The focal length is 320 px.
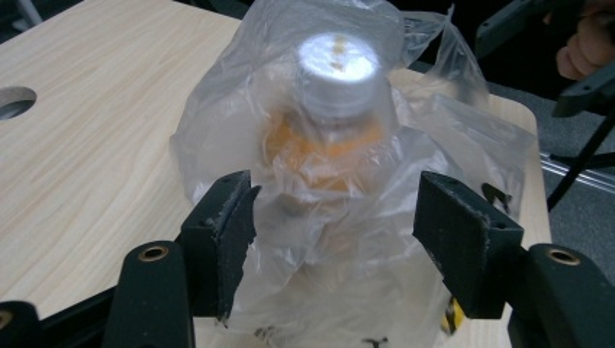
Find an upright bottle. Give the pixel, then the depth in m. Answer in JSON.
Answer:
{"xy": [334, 109], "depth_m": 0.112}

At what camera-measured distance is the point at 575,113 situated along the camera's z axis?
185 millimetres

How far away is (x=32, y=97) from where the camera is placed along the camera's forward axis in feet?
1.060

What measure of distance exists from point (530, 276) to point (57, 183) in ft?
1.050

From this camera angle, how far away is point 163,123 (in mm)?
309

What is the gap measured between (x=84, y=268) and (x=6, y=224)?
76 mm

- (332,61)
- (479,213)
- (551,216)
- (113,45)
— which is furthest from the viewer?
(551,216)

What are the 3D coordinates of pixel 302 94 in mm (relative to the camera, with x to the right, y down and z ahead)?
(-2, -29, 115)

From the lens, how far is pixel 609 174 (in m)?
1.199

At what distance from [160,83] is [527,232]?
388 millimetres

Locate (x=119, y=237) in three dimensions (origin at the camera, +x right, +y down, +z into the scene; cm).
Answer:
(-14.2, 4.8, 23.6)

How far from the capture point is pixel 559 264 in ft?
0.204

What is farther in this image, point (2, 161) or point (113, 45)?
point (113, 45)

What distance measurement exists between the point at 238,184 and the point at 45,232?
23.1 cm

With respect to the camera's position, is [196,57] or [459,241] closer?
[459,241]

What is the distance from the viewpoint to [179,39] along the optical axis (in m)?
0.394

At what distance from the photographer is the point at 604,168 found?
3.970 feet

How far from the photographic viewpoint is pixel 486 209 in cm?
7.5
